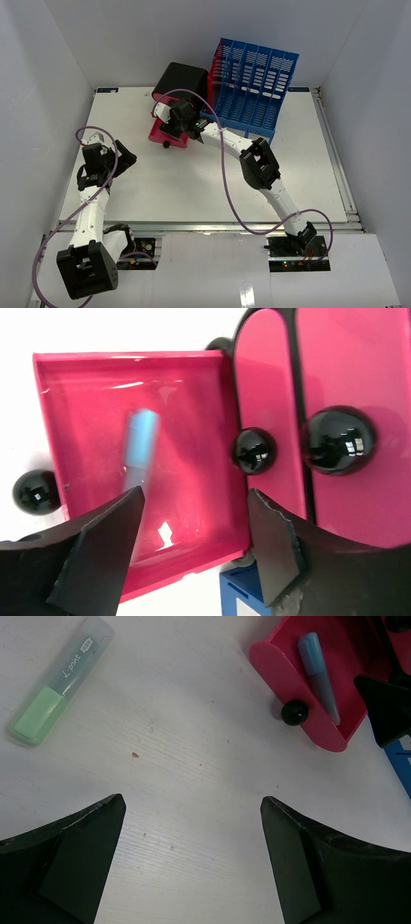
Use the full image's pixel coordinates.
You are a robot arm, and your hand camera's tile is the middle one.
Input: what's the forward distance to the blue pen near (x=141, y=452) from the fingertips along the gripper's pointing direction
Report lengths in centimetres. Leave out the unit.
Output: 5.0
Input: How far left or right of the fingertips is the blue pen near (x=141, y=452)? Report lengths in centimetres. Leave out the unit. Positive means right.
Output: -4.4
